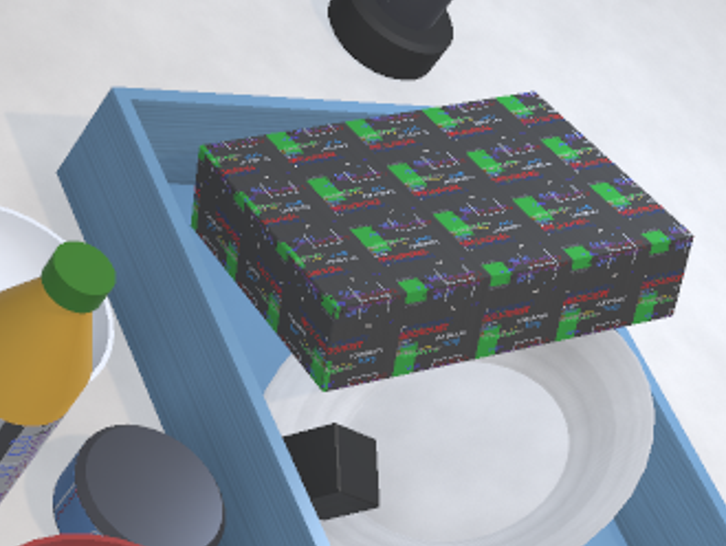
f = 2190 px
Operator: depth check: the can at (141, 494) beyond the surface at (661, 326)?
1: Yes
2: No
Robot: 2
Operator: What's the distance from my viewpoint to the surface at (102, 386)?
1: 217.8 centimetres
2: 117.7 centimetres
3: 63.6 centimetres
4: 34.3 centimetres
Robot: 2
Operator: What depth does the camera see the plate at (482, 461) at?
1: 55.6 centimetres
2: 119.4 centimetres
3: 25.9 centimetres
4: 12.0 centimetres
Robot: 2
Operator: Find the distance between the box at (434, 236) and the camera.
1: 493.0 centimetres
2: 240.3 centimetres
3: 57.1 centimetres
4: 117.1 centimetres
Robot: 4
Operator: Tell me the distance from the viewpoint to the surface at (60, 29).
1: 80.5 centimetres
2: 380.7 centimetres
3: 226.8 centimetres
4: 135.1 centimetres
Robot: 4
